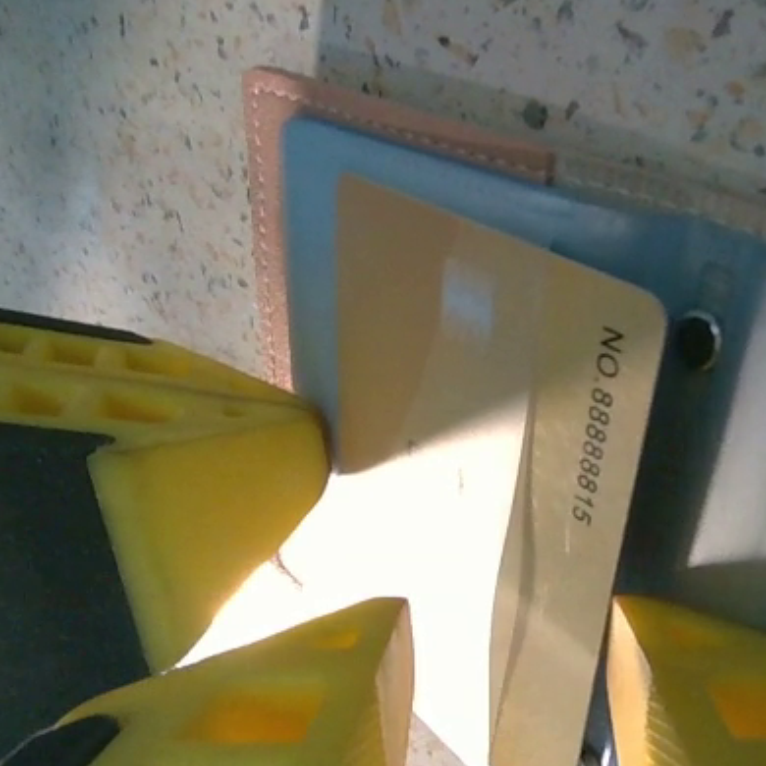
> What's the left/right, up/down, in/out move that gets the jaws onto the gold credit card?
0.1 cm to the left / 2.9 cm up / 1.6 cm forward
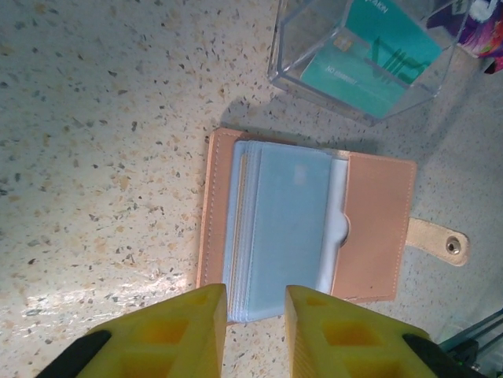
> What's the left/right, up/down, in/out move that gets the jaws onto the teal credit card at [380, 37]?
6.7 cm to the right / 7.1 cm up / 12.0 cm forward
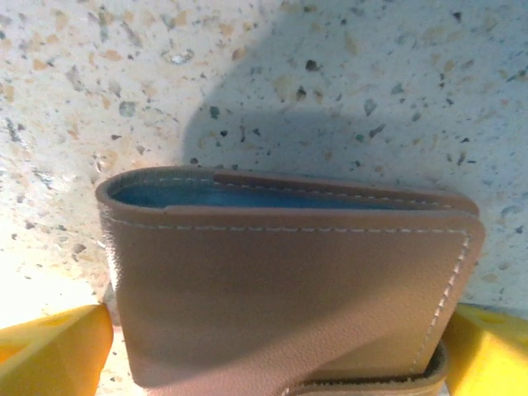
> What's the left/right, up/down, in/out move that gets the jaws onto the brown card holder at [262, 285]?
0.2 cm to the left / 3.0 cm up / 1.9 cm back
